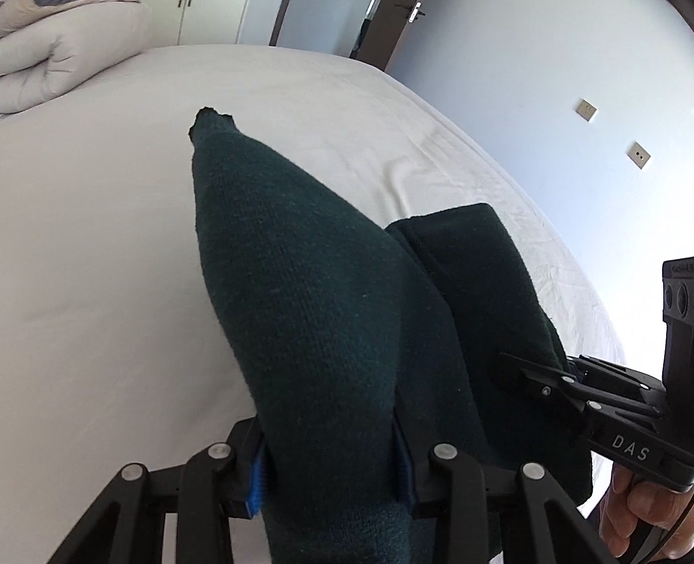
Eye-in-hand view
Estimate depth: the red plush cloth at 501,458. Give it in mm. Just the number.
Can't see any red plush cloth
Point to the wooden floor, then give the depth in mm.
Not in frame
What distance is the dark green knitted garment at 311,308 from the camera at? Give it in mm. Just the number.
91
